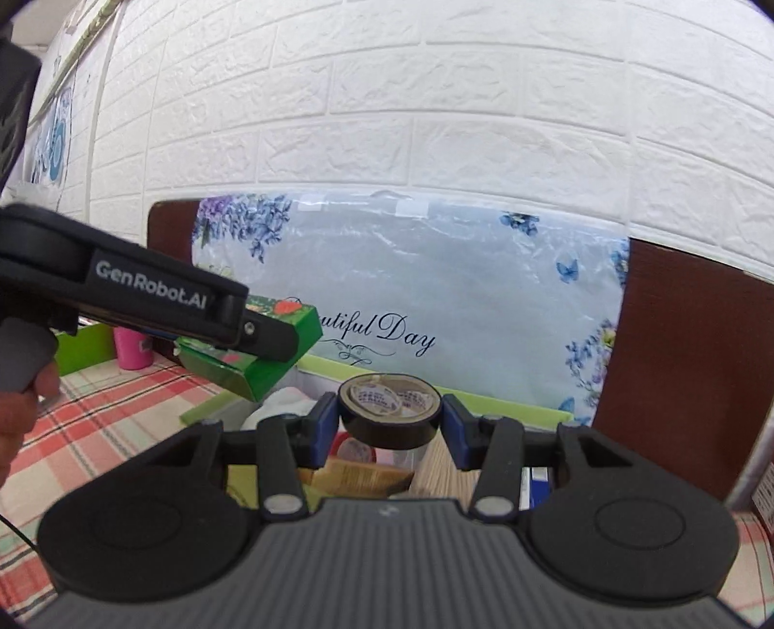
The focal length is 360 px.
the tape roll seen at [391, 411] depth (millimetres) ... 122
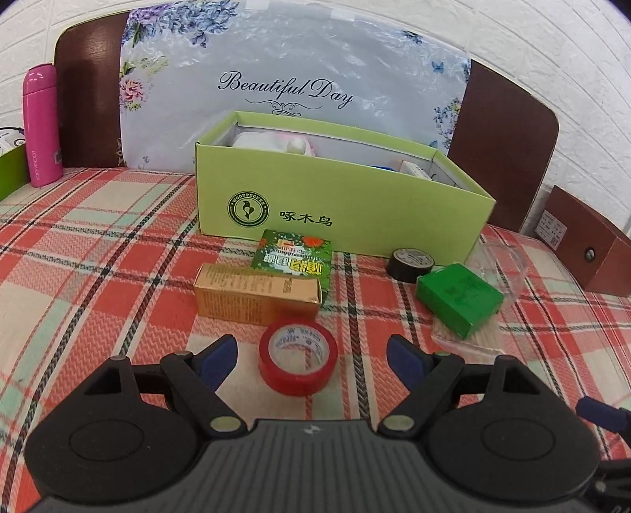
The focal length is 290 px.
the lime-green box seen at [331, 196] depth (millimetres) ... 239
